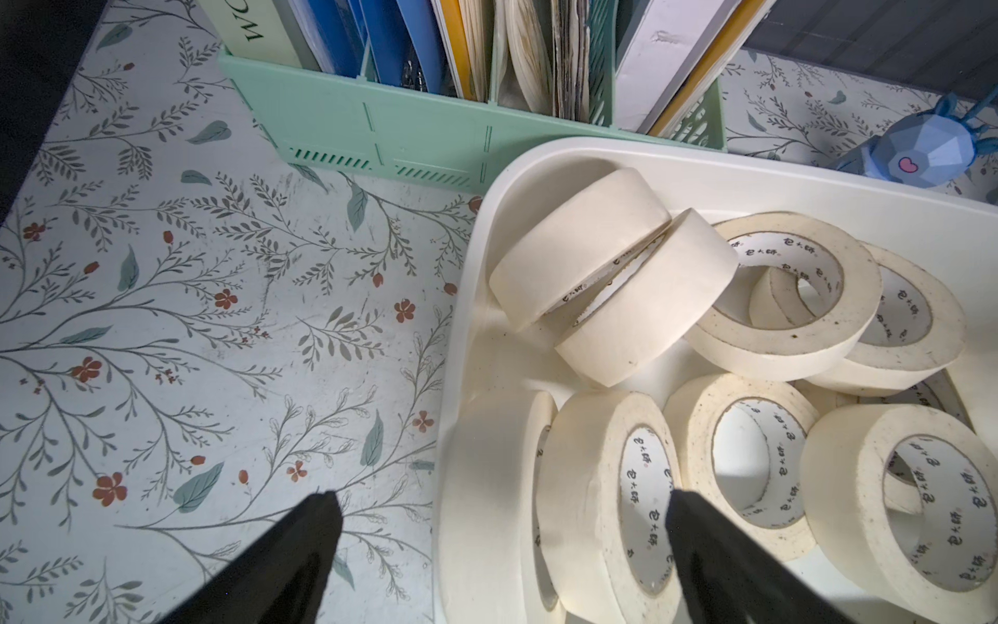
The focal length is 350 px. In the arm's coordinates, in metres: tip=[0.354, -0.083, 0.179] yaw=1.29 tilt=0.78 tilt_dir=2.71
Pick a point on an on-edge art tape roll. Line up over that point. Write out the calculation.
On-edge art tape roll: at (608, 479)
Going straight down, the gripper lands at: (480, 480)
Error right in the image ≈ 0.062 m
Error up in the image ≈ -0.003 m
Image right, in the arm's axes = (cos(yaw), sin(yaw)) = (cos(1.29), sin(1.29)) = (0.277, 0.961)
Image up, in the arm's axes = (-sin(yaw), cos(yaw)) = (-0.961, 0.277)
Move = error right × image right + error up × image up = 0.062 × (0.277, 0.961) + (-0.003) × (-0.961, 0.277) = (0.020, 0.059) m
Goal = tip + move = (0.354, -0.083) + (0.020, 0.059) = (0.374, -0.024) m
Distance to move = √(0.020² + 0.059²) = 0.062 m
Lined up already (within 0.02 m)? 0.062 ≥ 0.02, so no
